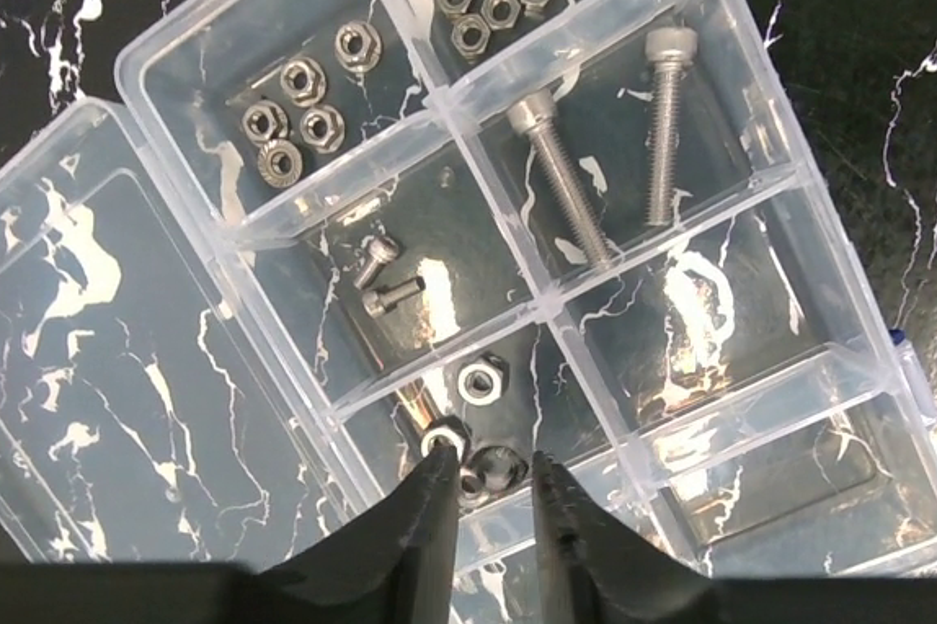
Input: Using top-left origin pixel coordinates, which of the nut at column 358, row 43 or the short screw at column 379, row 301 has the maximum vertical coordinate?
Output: the short screw
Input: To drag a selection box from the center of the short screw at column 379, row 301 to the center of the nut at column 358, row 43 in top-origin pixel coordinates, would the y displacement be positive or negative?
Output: negative
